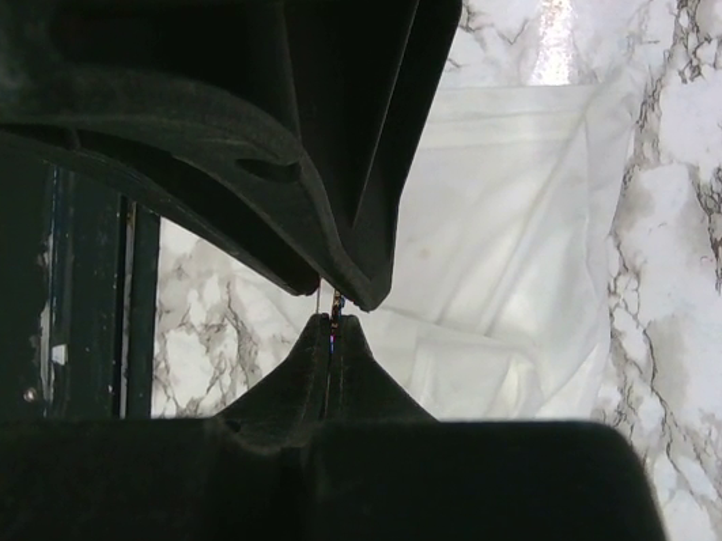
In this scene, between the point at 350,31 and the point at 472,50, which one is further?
the point at 472,50

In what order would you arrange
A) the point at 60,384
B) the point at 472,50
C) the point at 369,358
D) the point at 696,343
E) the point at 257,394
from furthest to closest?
the point at 60,384 → the point at 472,50 → the point at 696,343 → the point at 369,358 → the point at 257,394

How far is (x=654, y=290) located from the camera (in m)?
0.318

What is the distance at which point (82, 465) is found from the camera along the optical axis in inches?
1.28

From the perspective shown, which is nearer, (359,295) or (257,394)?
(257,394)

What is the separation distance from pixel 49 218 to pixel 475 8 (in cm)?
36.2

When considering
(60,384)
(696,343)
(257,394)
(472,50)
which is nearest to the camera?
(257,394)

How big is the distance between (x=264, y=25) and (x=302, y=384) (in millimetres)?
60

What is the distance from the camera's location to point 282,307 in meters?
0.381

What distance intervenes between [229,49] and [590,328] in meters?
0.305

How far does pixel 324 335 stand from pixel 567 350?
9.36 inches

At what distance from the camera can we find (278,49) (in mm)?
63

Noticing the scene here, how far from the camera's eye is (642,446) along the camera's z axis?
1.057 feet

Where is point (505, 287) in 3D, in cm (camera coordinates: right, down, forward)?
(9.0, 1.1, 33.6)

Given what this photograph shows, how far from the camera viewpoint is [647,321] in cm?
31.9

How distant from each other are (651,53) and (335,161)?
297mm

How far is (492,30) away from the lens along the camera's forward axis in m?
0.337

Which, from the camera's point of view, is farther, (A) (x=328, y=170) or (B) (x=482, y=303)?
(B) (x=482, y=303)

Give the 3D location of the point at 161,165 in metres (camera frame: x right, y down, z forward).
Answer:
(-0.035, -0.019, 0.093)

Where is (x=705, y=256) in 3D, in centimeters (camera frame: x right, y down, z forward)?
(20.1, -0.8, 31.0)

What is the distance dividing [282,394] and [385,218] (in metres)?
0.056

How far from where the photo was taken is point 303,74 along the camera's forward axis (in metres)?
0.089

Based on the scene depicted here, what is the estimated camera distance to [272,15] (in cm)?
6.1
